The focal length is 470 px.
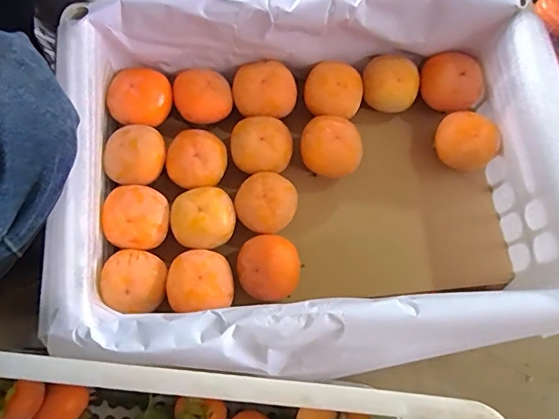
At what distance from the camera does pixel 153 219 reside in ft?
1.372

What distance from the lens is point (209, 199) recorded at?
1.411 ft

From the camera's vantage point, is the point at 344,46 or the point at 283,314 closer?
the point at 283,314

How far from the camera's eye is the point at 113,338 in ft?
1.065

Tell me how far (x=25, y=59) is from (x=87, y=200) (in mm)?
110

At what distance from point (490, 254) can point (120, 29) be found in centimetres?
40.6

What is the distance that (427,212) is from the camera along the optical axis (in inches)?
18.50

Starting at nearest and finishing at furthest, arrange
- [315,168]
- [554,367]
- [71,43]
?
[71,43], [315,168], [554,367]

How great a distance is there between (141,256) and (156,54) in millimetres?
195

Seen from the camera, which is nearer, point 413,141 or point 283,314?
point 283,314

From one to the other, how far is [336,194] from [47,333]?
0.290 m

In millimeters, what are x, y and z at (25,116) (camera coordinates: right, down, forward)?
(-149, -54, 273)

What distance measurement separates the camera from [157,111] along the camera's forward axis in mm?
460

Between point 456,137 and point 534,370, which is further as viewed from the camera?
point 534,370

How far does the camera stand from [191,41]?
0.443m

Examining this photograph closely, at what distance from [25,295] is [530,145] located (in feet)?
1.741

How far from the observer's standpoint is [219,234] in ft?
1.397

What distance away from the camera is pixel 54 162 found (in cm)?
29.6

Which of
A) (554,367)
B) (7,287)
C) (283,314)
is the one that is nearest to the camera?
(283,314)

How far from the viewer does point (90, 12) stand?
39.9cm

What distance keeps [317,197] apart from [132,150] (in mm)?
187

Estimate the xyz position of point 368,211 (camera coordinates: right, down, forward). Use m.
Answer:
(0.089, 0.002, 0.477)

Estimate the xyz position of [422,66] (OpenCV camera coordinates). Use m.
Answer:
(0.147, -0.148, 0.489)
